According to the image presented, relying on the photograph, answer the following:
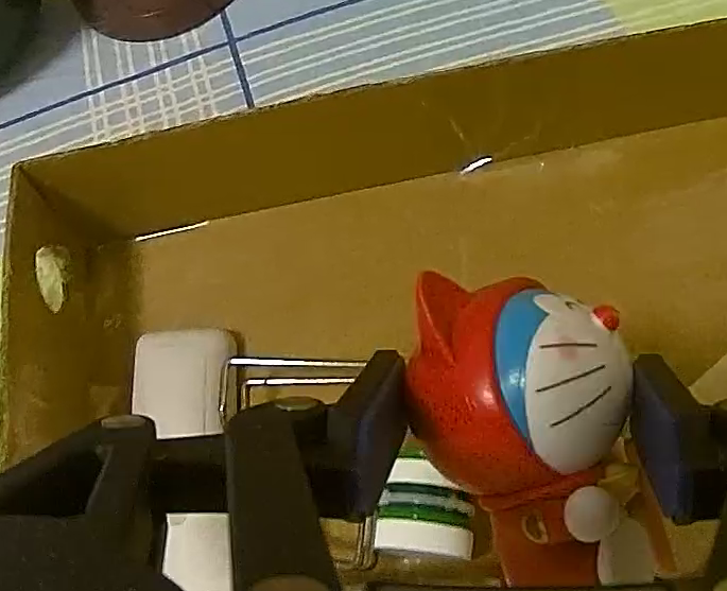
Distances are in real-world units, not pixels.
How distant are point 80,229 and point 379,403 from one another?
0.216m

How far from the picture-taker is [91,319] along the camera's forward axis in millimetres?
299

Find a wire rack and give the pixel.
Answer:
(290, 369)

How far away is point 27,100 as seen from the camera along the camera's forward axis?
365mm

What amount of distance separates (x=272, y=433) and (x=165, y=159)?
197 mm

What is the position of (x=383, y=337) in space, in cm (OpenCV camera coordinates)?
(0.7, 1.5, 28.7)

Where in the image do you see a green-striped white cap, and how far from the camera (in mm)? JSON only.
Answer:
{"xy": [428, 518], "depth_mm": 232}

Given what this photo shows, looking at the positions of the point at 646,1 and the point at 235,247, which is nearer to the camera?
the point at 235,247

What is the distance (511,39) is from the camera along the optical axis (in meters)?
0.339

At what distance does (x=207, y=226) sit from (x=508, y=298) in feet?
0.655

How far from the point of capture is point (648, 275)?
11.07 inches

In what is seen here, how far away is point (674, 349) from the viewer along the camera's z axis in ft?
0.880

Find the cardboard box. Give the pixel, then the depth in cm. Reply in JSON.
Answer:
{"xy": [460, 109], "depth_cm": 27.5}

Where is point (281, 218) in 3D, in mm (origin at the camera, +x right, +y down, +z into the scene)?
(-33, -30, 312)

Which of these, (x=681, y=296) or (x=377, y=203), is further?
(x=377, y=203)

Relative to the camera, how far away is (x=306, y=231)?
1.012ft

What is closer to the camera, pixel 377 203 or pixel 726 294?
pixel 726 294

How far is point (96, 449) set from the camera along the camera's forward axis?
0.096m

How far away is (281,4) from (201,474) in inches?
12.25

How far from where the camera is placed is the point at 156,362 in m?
0.278
